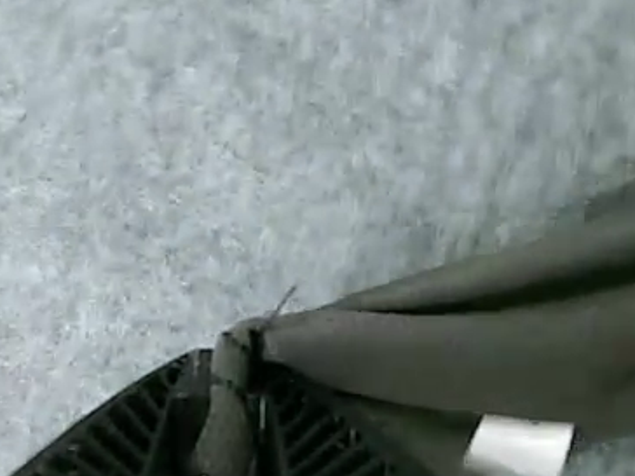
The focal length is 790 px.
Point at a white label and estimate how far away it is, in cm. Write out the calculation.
Position in the image: (522, 450)
Edges: (472, 437), (565, 458)
Apparent span = √((565 − 472)² + (458 − 437)²) = 95 px
Real span ≈ 1.8 cm
Distance from the camera = focal length × real span / apparent span = 790 × 1.8 / 95 = 15.0 cm
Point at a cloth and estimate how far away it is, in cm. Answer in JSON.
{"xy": [592, 326], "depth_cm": 13.9}
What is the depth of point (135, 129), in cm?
16.8
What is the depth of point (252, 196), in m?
0.165
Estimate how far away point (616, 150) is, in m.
0.150
